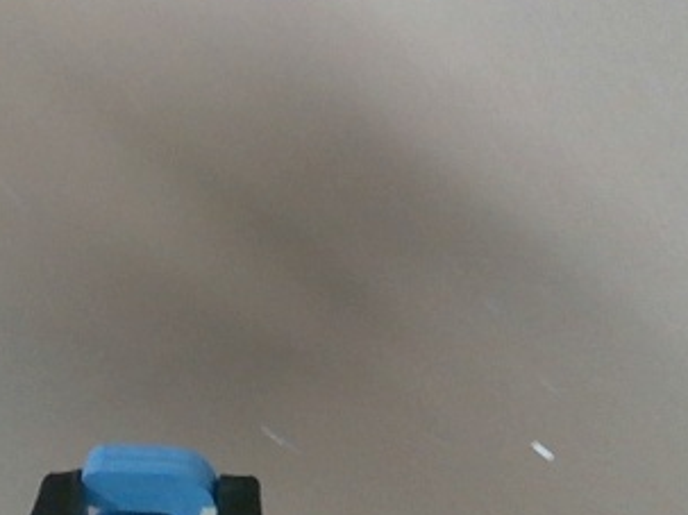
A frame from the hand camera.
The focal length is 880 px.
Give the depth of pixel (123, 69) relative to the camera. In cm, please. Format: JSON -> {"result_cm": 24.0}
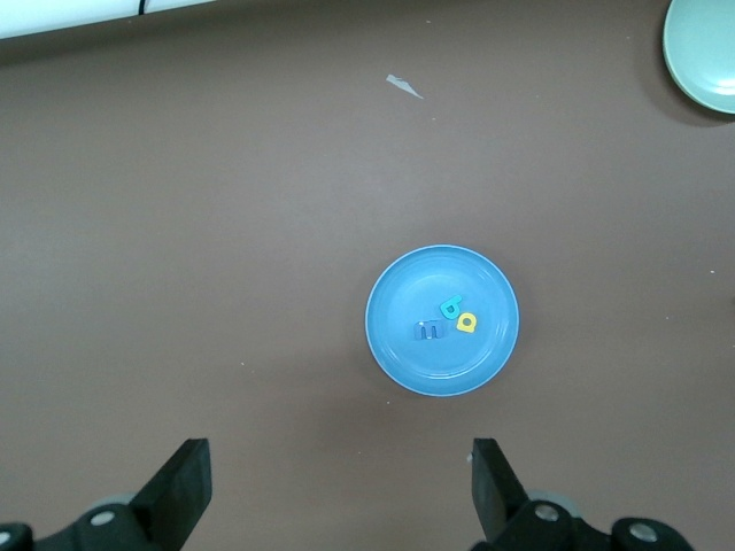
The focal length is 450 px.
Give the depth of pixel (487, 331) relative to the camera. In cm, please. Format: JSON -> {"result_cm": 58.8}
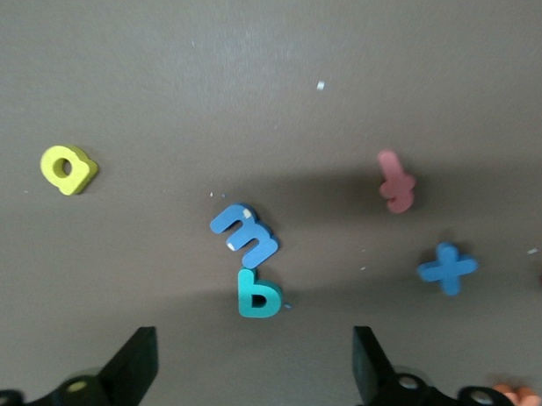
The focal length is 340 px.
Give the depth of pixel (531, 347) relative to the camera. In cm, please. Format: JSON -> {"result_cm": 19.9}
